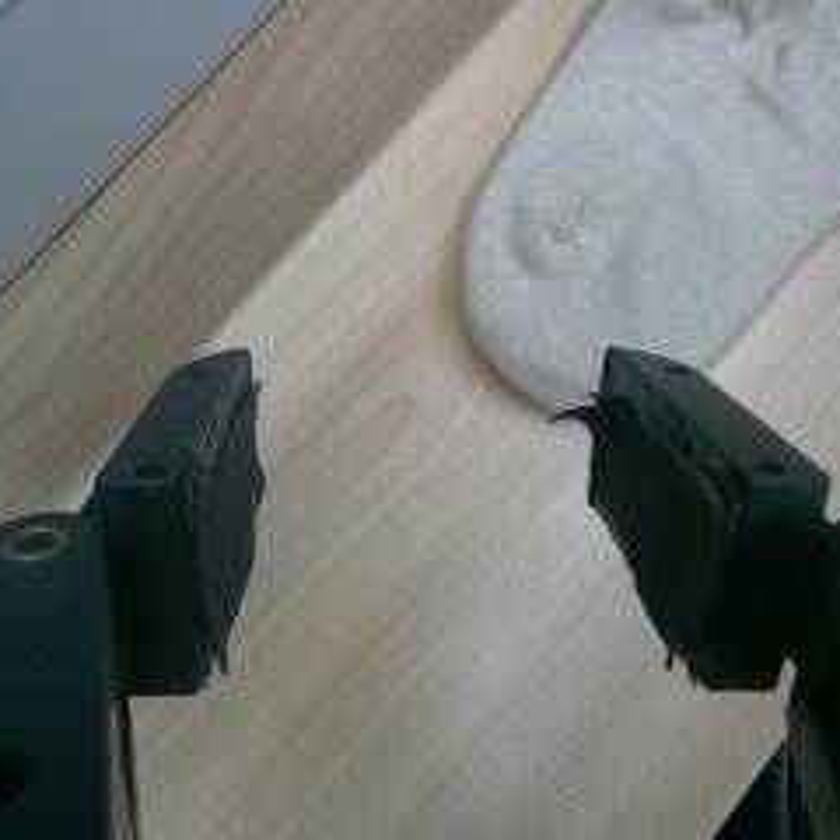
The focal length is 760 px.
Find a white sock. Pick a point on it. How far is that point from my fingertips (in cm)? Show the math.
Where the fingertips would meet: at (443, 463), depth ≈ 11.2 cm
White sock: at (698, 155), depth ≈ 20.3 cm
Forward = object depth - fingertip depth = 20.3 - 11.2 = 9.1 cm
Right of the fingertips ≈ 7.8 cm
Down from the fingertips ≈ -7.8 cm
Straight-line distance = √(forward² + right² + down²) = √(9.1² + 7.8² + (-7.8)²) = 14.3 cm
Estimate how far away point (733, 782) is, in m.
0.18
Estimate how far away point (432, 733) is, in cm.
17.7
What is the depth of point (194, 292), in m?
0.19
